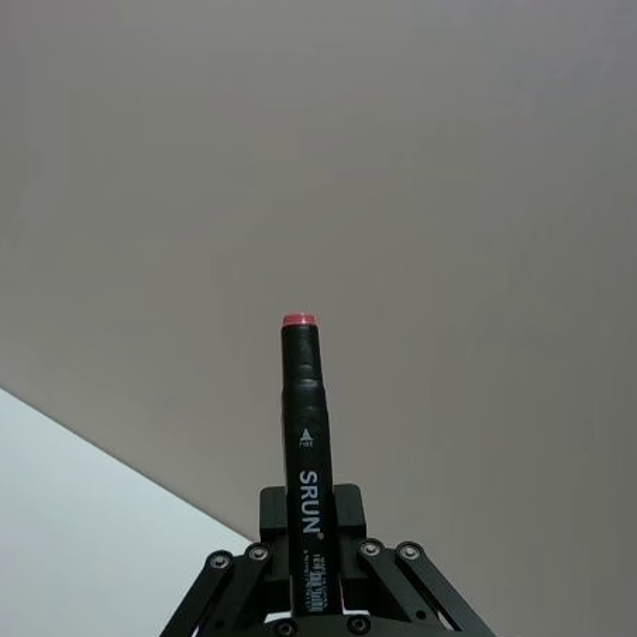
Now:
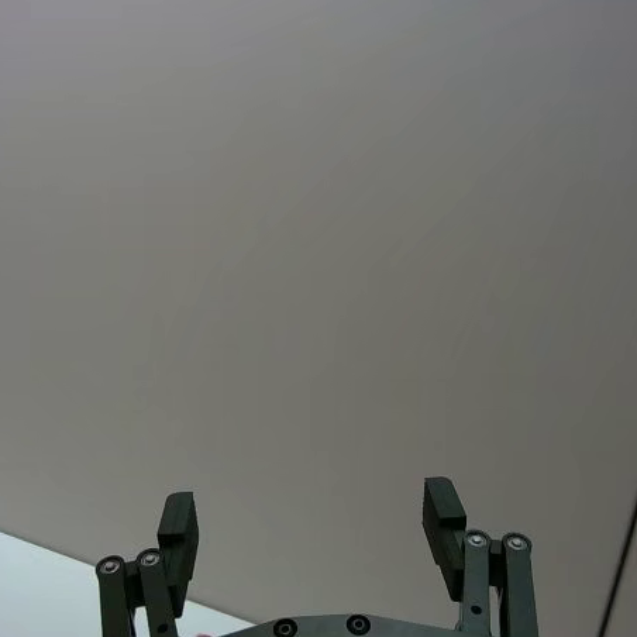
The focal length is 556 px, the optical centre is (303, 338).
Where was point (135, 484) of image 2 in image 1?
[219, 424]
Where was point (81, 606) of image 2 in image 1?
[151, 541]
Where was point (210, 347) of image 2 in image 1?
[322, 290]
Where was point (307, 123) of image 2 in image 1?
[480, 44]
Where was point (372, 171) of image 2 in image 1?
[547, 108]
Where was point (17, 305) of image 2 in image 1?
[121, 219]
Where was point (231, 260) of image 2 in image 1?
[362, 195]
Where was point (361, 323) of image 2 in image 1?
[501, 284]
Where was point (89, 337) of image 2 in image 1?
[191, 263]
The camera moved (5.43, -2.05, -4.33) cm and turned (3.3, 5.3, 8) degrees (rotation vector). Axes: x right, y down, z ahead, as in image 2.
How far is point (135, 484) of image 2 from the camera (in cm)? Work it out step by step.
Same point in image 1: (219, 424)
Lens distortion: small
Without the rotation = (219, 424) rotated by (-3.3, -5.3, -8) degrees = (180, 474)
Parallax in x = 180 − 135 = 45 px
Pixels from centre = 180 − 303 = -123 px
Depth = (focal length × move right − pixels from centre × move ahead) ÷ parallax = (556 × 5.43 − (-123) × (-4.33)) ÷ 45 = (3019.08 − 532.59) ÷ 45 = 2486.49 ÷ 45 = 55.3 cm
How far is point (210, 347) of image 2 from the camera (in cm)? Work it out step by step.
Same point in image 1: (322, 290)
Lens distortion: small
Without the rotation = (322, 290) rotated by (-3.3, -5.3, -8) degrees = (266, 323)
Parallax in x = 266 − 210 = 56 px
Pixels from centre = 266 − 303 = -37 px
Depth = (focal length × move right − pixels from centre × move ahead) ÷ parallax = (556 × 5.43 − (-37) × (-4.33)) ÷ 56 = (3019.08 − 160.21) ÷ 56 = 2858.87 ÷ 56 = 51.1 cm
